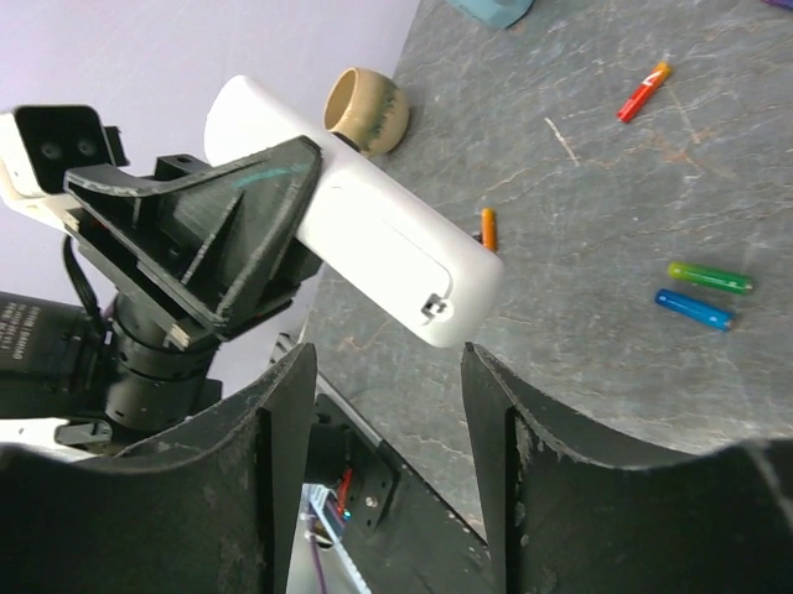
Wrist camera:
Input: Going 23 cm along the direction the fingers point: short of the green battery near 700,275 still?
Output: No
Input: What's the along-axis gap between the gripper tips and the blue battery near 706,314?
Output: 7.5 cm ahead.
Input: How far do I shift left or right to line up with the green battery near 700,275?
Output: 17.5 cm to the right.
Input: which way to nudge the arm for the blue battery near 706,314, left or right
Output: The answer is right.
